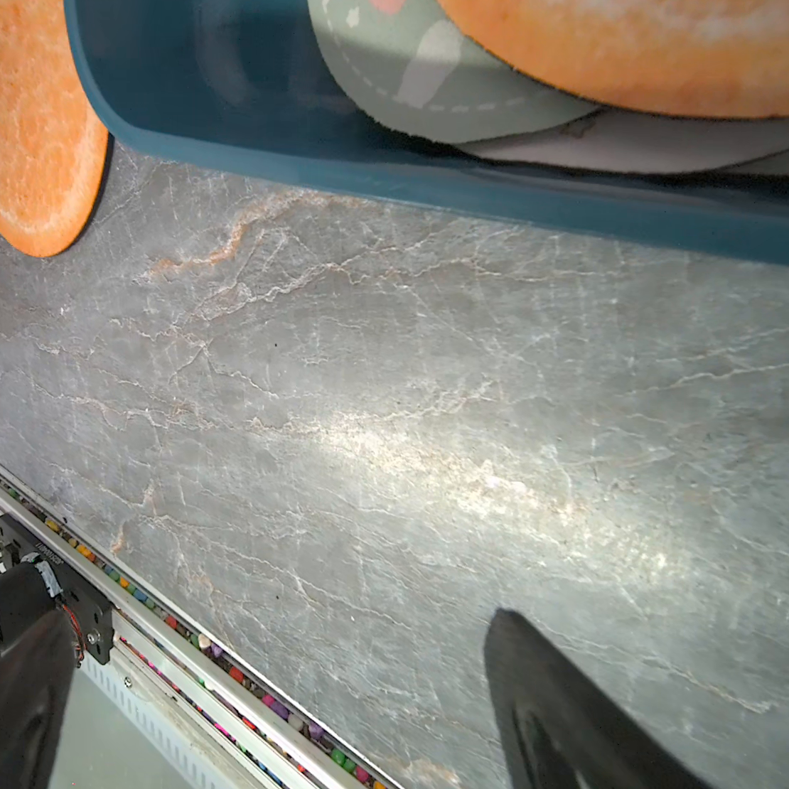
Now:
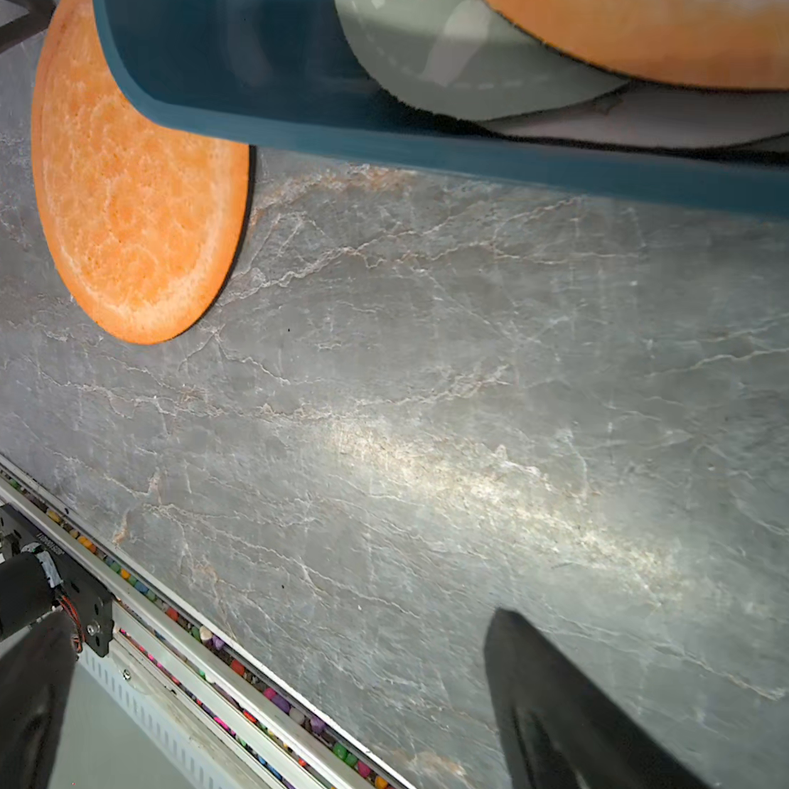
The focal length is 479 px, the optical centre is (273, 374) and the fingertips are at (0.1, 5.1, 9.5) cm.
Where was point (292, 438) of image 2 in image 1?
[282, 451]
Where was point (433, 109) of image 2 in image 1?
[409, 131]
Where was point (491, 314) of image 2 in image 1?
[474, 331]
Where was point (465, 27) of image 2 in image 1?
[437, 49]
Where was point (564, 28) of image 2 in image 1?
[533, 53]
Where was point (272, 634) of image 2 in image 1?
[268, 644]
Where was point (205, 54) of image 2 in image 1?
[183, 69]
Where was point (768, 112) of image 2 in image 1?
[744, 136]
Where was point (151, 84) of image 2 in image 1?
[126, 106]
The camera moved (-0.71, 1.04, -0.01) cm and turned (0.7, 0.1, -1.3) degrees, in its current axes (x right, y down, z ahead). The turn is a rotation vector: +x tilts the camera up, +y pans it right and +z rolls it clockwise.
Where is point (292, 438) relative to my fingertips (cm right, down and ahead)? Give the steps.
Match in image 1: (282, 451)
Lens distortion: small
Corrected for the turn = (282, 451) rotated by (-0.7, -0.1, 1.3) degrees = (279, 457)
Disparity in y = 457 - 438 = 19 px
Pixels from centre = 457 - 374 = 83 px
Depth = (focal length · move down - pixels from centre · move ahead) / disparity = (479 · 1.04 - 83 · (-0.01)) / 19 = (498.16 - (-0.83)) / 19 = 498.99 / 19 = 26.3 cm
Right of the camera ≈ 1.1 cm
Down from the camera ≈ 3.3 cm
Offset = (right, down, depth) - fingertips = (1.1, 3.3, 26.3) - (0.1, 5.1, 9.5) = (1.0, -1.8, 16.8) cm
Is that point where the fingertips would close? no
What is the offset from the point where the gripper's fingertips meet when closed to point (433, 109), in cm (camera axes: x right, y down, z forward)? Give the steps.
Match in image 1: (409, 131)
Lens distortion: small
Corrected for the turn = (409, 131) rotated by (-0.7, -0.1, 1.3) degrees = (413, 142)
Disparity in y = 142 - 109 = 33 px
Pixels from centre = 142 - 374 = -232 px
Depth = (focal length · move down - pixels from centre · move ahead) / disparity = (479 · 1.04 - (-232) · (-0.01)) / 33 = (498.16 - 2.32) / 33 = 495.84 / 33 = 15.0 cm
Right of the camera ≈ 5.0 cm
Down from the camera ≈ -7.7 cm
Offset = (right, down, depth) - fingertips = (5.0, -7.7, 15.0) - (0.1, 5.1, 9.5) = (4.9, -12.8, 5.5) cm
Is that point where the fingertips would close? no
